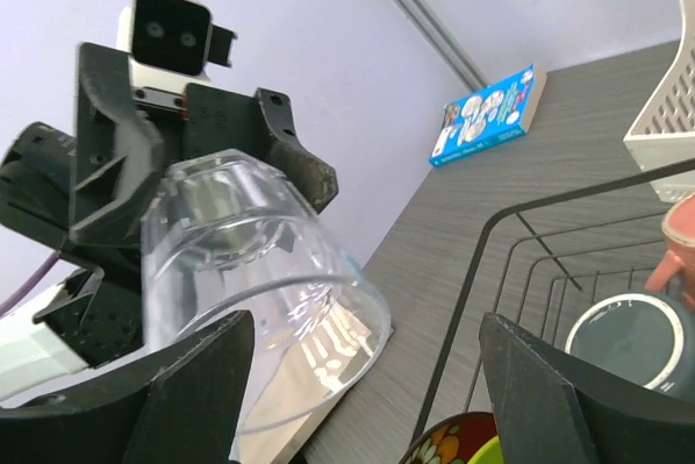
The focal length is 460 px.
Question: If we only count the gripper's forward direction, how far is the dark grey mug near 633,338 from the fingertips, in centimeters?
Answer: 6 centimeters

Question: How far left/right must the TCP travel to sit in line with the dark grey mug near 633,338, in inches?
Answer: right: 6 inches

